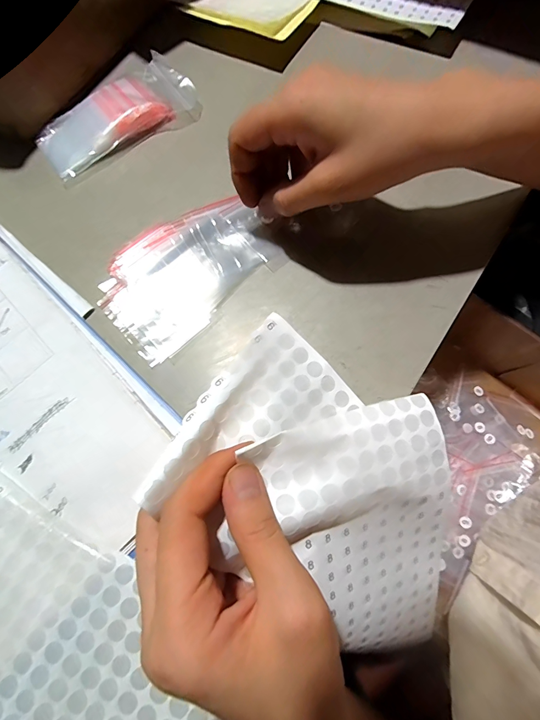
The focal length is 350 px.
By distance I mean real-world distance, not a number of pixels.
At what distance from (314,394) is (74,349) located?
16.9 cm

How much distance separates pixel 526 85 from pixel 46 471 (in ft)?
1.149

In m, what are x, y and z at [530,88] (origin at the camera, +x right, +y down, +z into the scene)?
(0.138, -0.144, 0.182)

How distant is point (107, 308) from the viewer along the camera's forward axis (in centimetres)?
25.6

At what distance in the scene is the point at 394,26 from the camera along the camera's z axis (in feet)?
1.108

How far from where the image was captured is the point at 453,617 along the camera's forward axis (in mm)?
252

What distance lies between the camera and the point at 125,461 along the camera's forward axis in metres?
0.219

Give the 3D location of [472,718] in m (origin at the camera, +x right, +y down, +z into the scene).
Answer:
(0.118, 0.208, 0.201)

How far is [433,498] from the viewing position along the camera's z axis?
0.205 metres

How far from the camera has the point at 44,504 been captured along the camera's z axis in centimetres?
20.9

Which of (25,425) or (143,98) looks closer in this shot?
(25,425)

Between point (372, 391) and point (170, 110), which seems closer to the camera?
point (372, 391)

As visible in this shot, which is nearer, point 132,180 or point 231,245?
point 231,245

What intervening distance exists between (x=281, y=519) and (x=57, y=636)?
137 millimetres

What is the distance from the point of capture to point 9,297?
25.5cm

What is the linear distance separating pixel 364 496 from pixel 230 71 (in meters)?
0.400

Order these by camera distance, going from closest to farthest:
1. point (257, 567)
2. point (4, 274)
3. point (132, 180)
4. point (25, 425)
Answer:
point (257, 567)
point (25, 425)
point (4, 274)
point (132, 180)

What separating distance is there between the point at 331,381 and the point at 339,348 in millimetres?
38

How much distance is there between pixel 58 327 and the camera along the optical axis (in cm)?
24.7

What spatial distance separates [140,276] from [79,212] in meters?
0.095

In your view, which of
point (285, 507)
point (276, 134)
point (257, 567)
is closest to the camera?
point (257, 567)

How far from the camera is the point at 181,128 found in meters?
0.322

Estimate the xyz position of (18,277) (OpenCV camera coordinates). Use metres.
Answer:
(-0.189, -0.062, 0.259)
